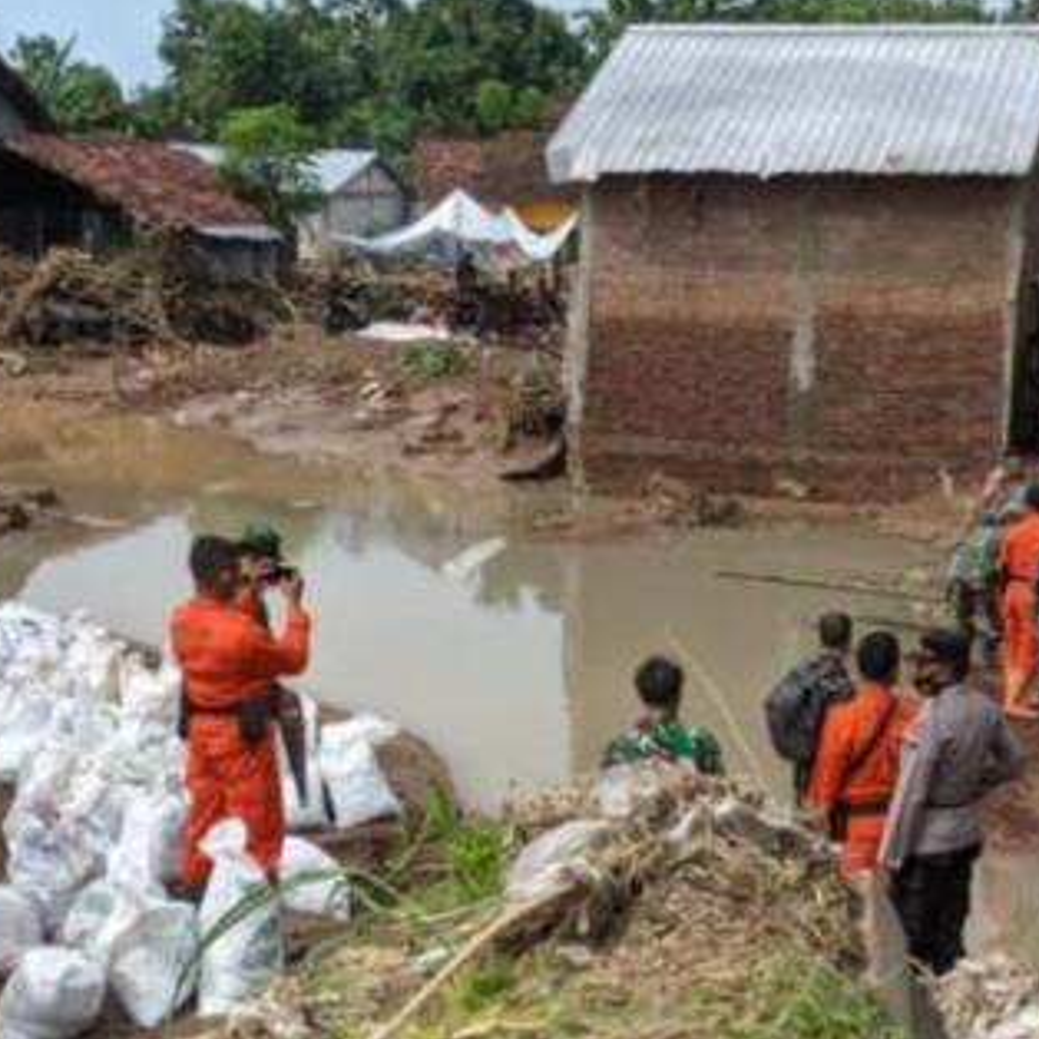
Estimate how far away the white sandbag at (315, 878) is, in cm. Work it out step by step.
Edge pixels: (305, 835), (305, 917)
True size ≈ 30.5 cm
Size in pixels = 917 − 835 = 82 px
Focal length ≈ 1820 px
Depth = focal length × true size / size in pixels = 1820 × 30.5 / 82 = 677.0 cm
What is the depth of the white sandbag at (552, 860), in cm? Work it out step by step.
Edge pixels: (504, 892), (607, 821)
True size ≈ 25.2 cm
Size in pixels = √((607 − 504)² + (892 − 821)²) = 125 px
Depth = focal length × true size / size in pixels = 1820 × 25.2 / 125 = 366.9 cm
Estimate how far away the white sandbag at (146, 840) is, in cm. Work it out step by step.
Edge pixels: (161, 786), (161, 884)
True size ≈ 36.2 cm
Size in pixels = 884 − 786 = 98 px
Depth = focal length × true size / size in pixels = 1820 × 36.2 / 98 = 672.3 cm
